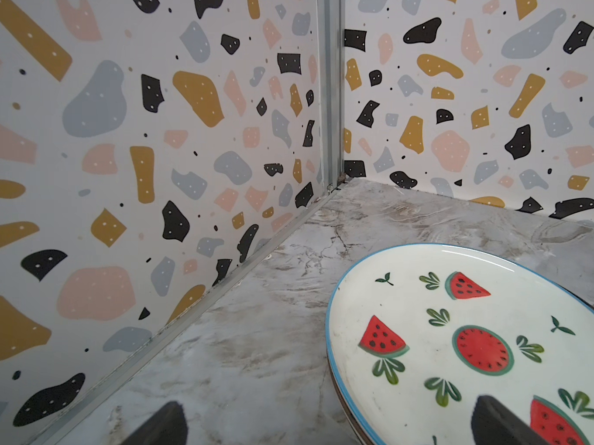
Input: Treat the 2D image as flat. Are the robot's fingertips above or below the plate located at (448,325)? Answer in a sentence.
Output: In the 2D image, the robot's fingertips are below the plate located at (448,325).
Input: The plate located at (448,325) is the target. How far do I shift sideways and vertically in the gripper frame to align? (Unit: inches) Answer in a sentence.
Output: Go 3.5 in to the right and 2.3 in down.
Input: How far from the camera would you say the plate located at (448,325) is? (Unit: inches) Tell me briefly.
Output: 8.6 in.
